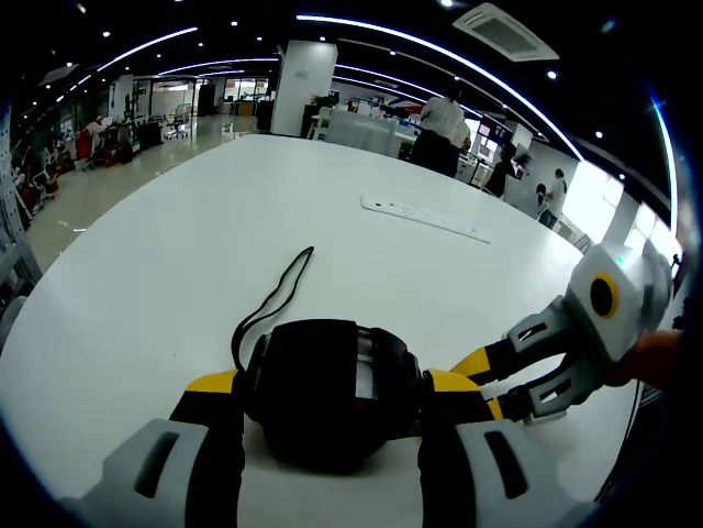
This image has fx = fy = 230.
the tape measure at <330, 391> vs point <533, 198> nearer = the tape measure at <330, 391>
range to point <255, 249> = 10 inches
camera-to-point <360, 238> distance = 12 inches
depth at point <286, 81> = 151 inches
